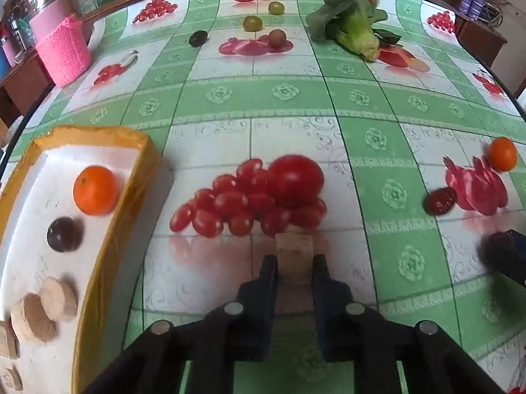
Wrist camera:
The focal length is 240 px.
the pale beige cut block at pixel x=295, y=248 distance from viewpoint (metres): 0.11
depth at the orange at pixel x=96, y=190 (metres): 0.12
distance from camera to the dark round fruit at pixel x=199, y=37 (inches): 9
